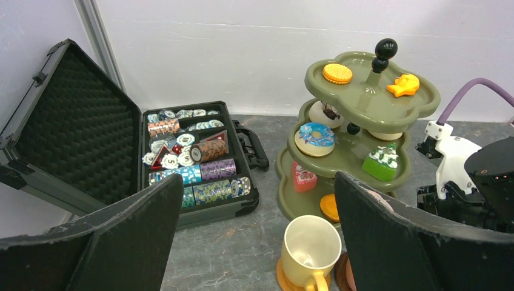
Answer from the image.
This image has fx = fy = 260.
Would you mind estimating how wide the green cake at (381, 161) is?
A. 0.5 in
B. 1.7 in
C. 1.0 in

B.

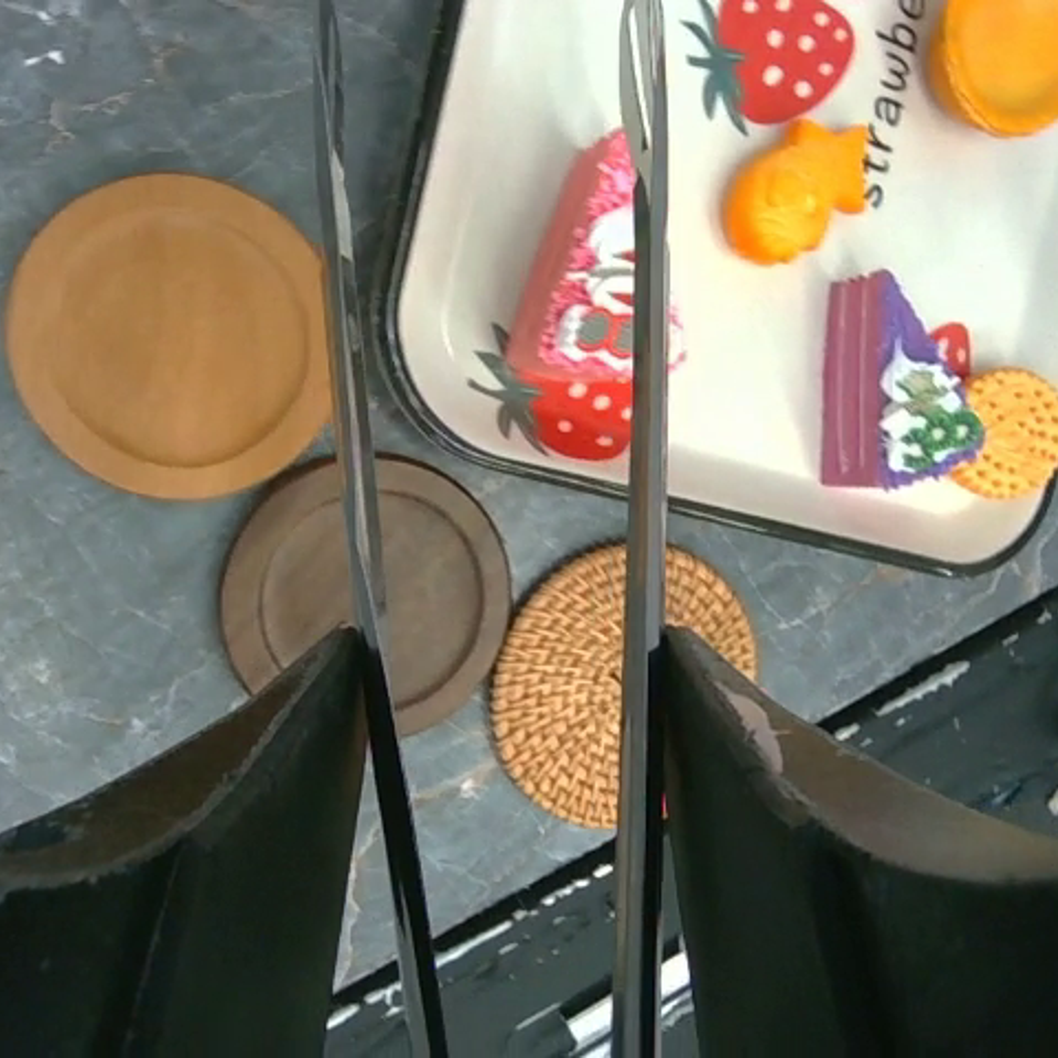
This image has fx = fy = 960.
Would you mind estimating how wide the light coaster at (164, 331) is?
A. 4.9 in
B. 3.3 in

B.

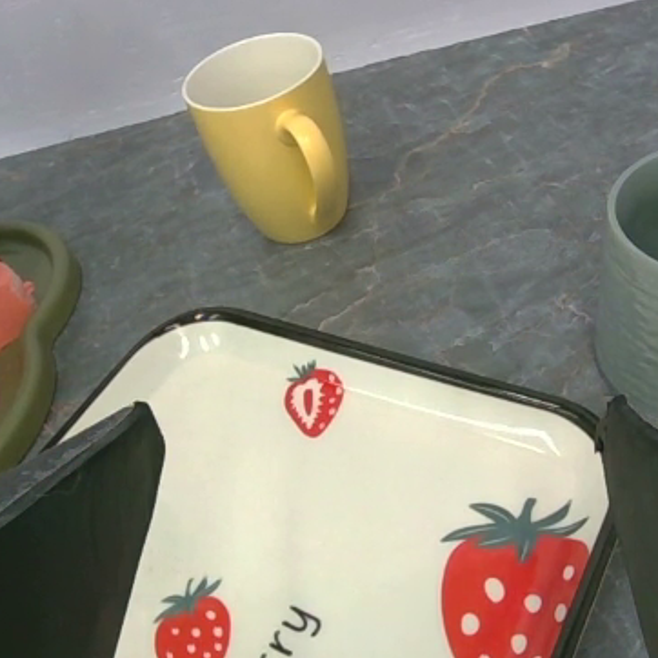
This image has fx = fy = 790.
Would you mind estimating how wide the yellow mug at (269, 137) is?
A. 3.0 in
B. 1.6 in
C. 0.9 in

A.

